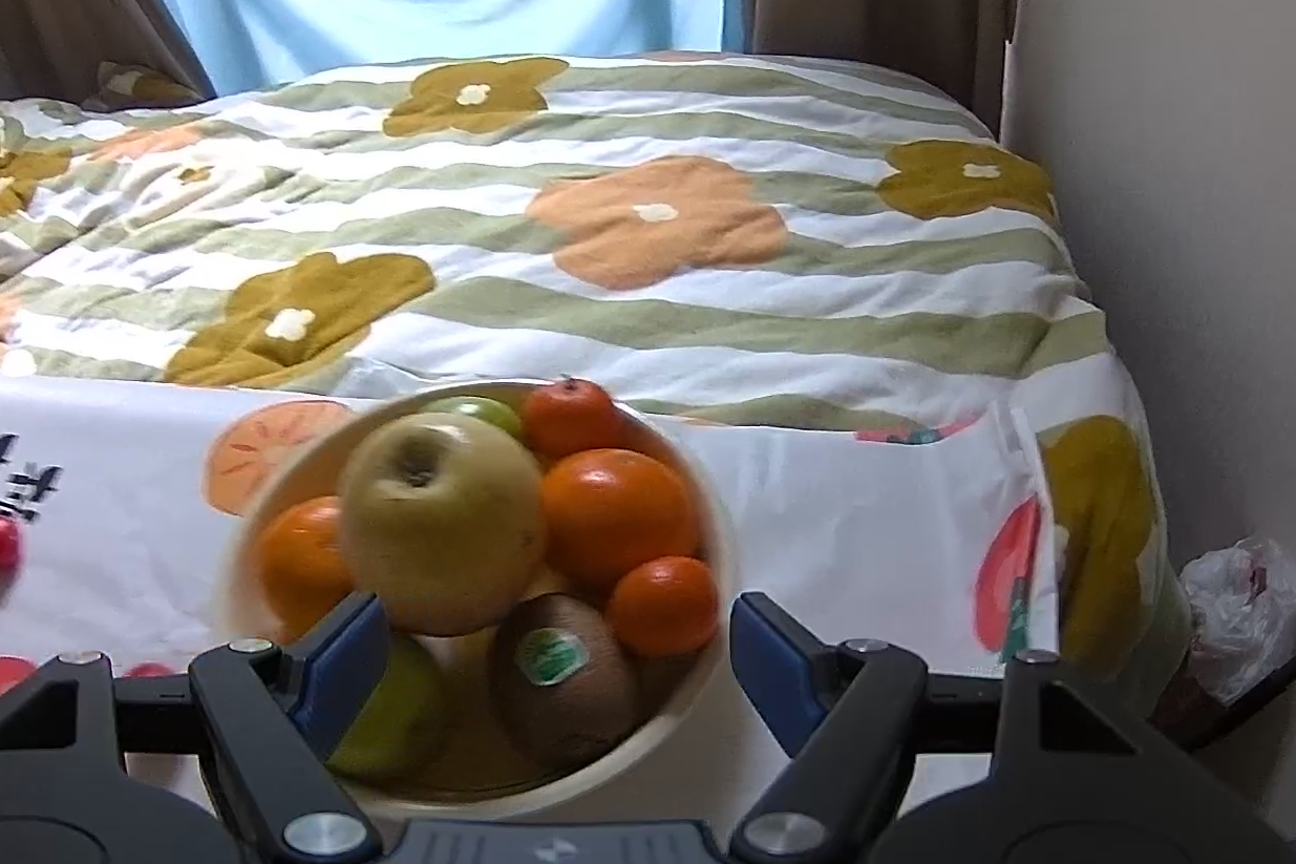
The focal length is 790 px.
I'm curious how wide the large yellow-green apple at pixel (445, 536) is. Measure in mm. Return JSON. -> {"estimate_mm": 64}
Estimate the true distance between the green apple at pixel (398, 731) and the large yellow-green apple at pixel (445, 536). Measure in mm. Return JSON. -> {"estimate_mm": 65}
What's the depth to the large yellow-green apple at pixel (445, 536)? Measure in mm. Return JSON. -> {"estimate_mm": 231}
